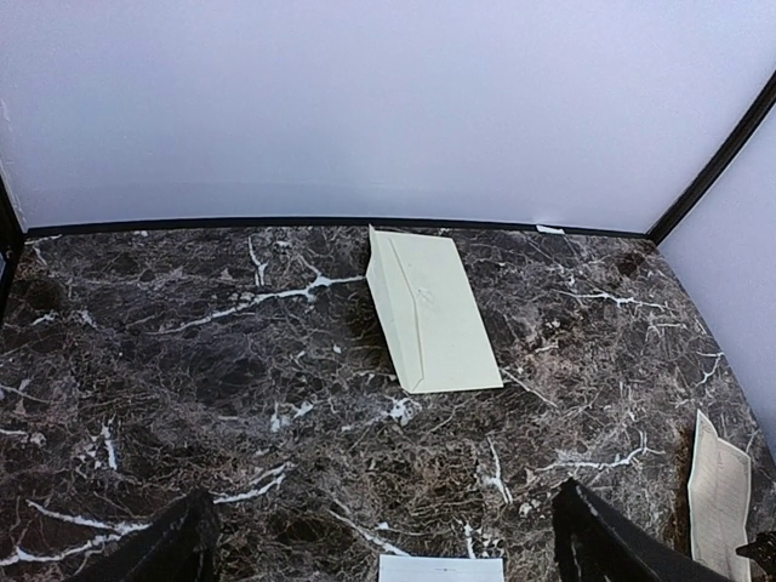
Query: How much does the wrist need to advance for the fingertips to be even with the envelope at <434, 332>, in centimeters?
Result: 33 cm or so.
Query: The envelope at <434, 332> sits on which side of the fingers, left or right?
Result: That's right.
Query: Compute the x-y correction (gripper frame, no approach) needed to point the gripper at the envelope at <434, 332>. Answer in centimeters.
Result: Shift 6 cm to the right and 13 cm down.
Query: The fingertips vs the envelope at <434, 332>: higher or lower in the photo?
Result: The fingertips are lower in the photo.
